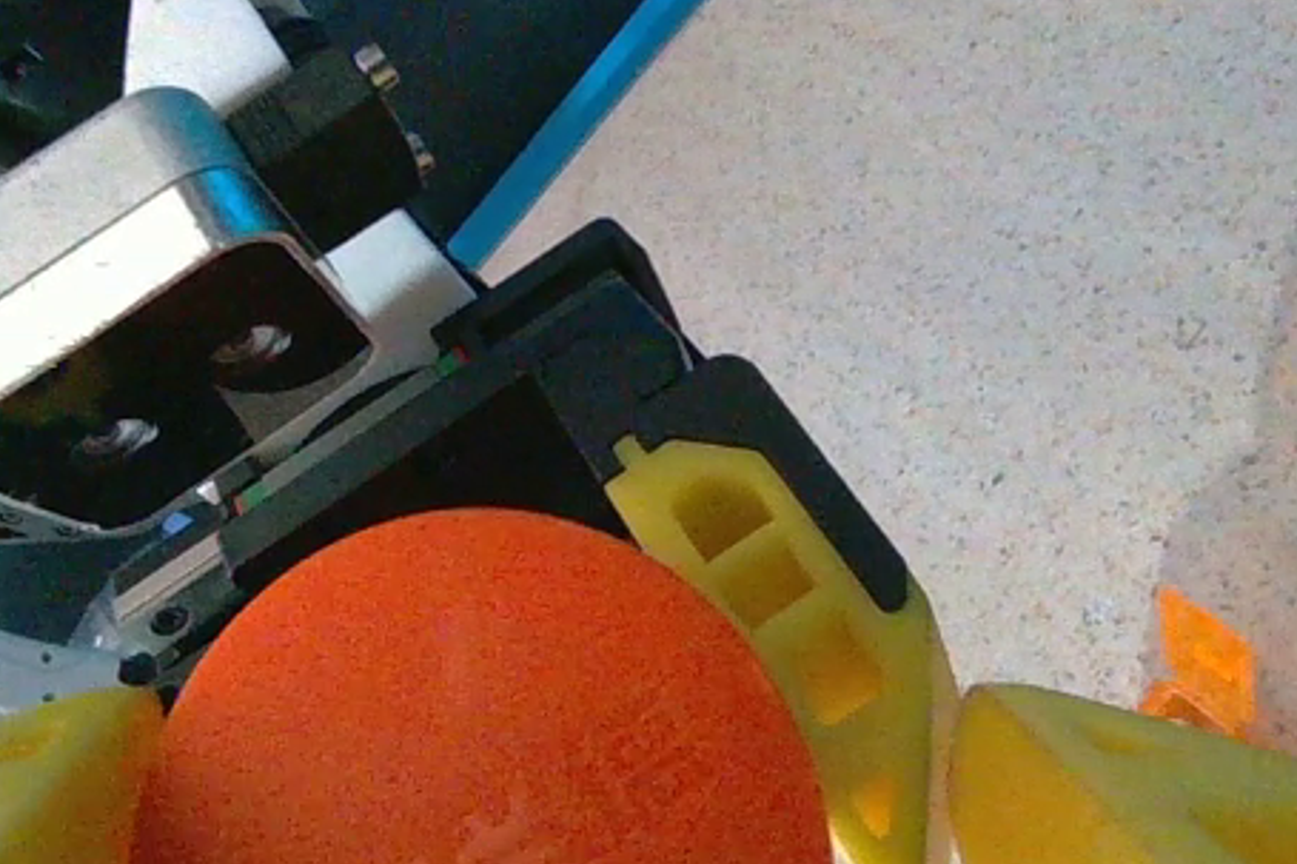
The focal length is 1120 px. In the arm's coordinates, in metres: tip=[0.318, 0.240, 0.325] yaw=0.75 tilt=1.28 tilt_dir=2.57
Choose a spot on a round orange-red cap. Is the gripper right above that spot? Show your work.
Round orange-red cap: at (477, 759)
Spot straight below the gripper: (559, 742)
Gap right in the image ≈ 0.005 m, after correcting for the viewing angle (in raw pixels, the point is left of the landing spot)
Gap up in the image ≈ -0.006 m
Image right, in the arm's axes = (cos(yaw), sin(yaw)) = (cos(0.75), sin(0.75)) = (0.732, 0.682)
Image up, in the arm's axes = (-sin(yaw), cos(yaw)) = (-0.682, 0.732)
Move = gap right × image right + gap up × image up = 0.005 × (0.732, 0.682) + (-0.006) × (-0.682, 0.732) = (0.008, -0.001) m
Goal = tip + move = (0.318, 0.240) + (0.008, -0.001) = (0.326, 0.239) m
Distance to move = √(0.008² + (-0.001)²) = 0.008 m
Lined up (within 0.02 m)? 0.008 < 0.02, so yes
